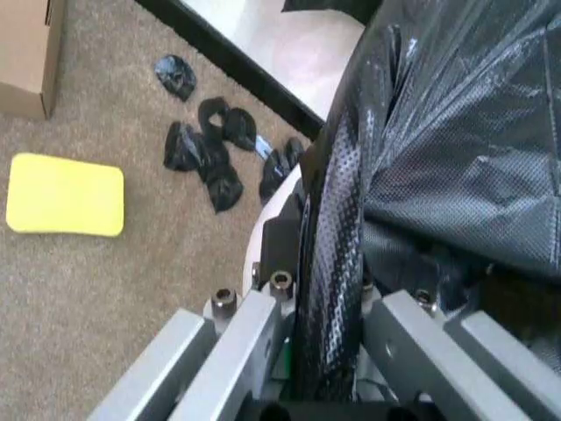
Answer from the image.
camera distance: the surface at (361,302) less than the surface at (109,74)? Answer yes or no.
yes

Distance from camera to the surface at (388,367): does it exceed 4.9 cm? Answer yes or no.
yes

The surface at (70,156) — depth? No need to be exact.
Its depth is about 36 cm.

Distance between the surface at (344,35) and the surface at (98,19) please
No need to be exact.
About 37 cm apart.

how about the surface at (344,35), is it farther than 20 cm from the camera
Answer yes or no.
yes

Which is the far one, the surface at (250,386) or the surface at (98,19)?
It's the surface at (98,19).

